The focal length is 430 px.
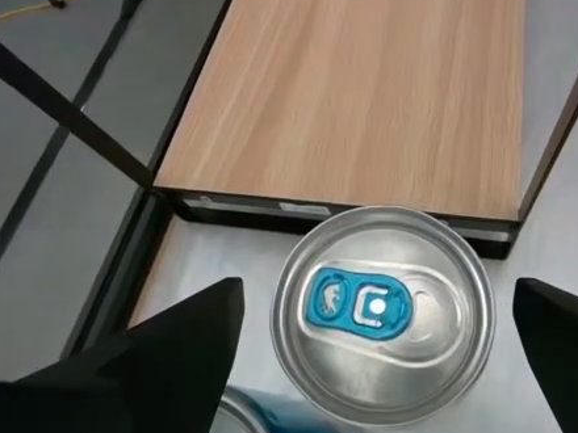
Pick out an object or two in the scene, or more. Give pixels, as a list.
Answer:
- can [381, 312]

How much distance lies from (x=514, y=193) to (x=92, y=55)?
6.036 ft

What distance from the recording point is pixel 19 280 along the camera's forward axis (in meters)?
1.410

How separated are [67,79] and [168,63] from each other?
0.426 meters

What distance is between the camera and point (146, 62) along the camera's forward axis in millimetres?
1595

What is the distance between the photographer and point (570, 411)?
0.254 feet

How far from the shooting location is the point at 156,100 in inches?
58.62

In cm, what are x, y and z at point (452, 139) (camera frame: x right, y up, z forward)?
(8.2, 3.8, 20.5)

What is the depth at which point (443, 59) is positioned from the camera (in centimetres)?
22.9

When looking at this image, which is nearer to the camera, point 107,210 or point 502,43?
point 502,43

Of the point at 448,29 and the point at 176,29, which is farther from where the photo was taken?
the point at 176,29

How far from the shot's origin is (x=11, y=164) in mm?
1612

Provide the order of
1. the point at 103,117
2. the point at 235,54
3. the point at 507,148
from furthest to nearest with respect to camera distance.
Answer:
the point at 103,117
the point at 235,54
the point at 507,148

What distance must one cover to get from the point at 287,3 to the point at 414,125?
135mm

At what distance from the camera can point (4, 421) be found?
1.72 inches

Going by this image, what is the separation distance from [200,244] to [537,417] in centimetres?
20.9

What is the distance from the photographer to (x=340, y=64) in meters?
0.248

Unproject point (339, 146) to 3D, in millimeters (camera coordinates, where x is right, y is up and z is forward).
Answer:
(27, 37, 222)
